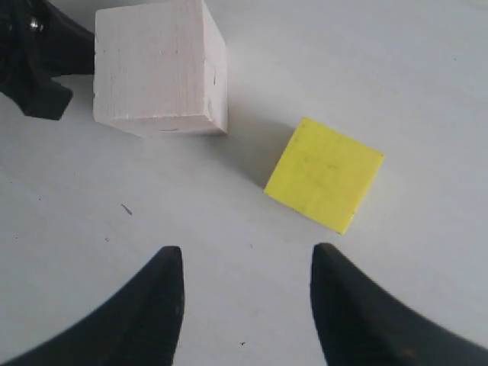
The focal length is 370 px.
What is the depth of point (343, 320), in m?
0.09
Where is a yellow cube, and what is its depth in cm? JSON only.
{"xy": [324, 173], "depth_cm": 25.2}
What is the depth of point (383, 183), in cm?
30.2
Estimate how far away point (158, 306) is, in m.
0.09
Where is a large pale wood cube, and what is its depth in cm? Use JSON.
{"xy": [160, 84], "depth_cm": 25.5}
